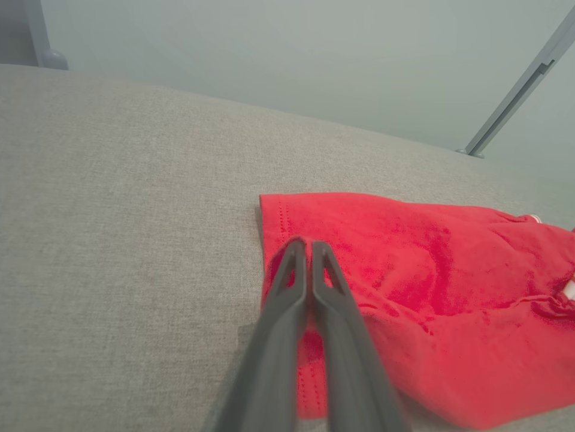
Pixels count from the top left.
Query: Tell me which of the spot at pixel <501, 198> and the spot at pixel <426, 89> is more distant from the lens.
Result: spot at pixel <426, 89>
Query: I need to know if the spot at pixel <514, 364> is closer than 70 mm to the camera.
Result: No
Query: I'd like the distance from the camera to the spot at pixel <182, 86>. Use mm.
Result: 606
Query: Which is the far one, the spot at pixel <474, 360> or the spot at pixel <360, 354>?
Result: spot at pixel <474, 360>
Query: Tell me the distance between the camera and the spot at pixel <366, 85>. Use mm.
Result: 620
